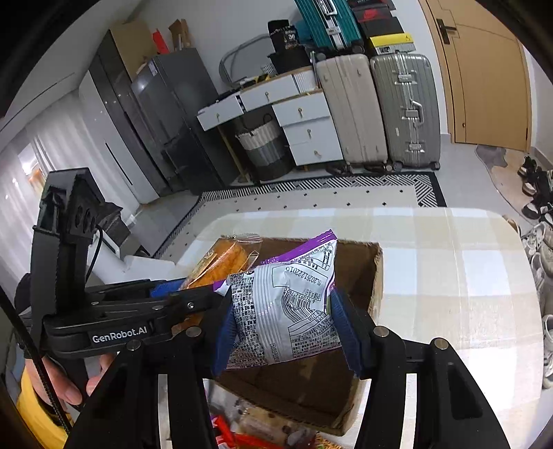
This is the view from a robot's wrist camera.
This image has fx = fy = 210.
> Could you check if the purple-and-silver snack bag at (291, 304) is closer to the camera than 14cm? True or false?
true
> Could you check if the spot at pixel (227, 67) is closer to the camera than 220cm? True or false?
true
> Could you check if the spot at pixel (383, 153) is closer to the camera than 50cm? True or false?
false
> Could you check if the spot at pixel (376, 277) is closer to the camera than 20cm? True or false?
true
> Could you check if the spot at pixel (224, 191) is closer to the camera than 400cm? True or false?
true
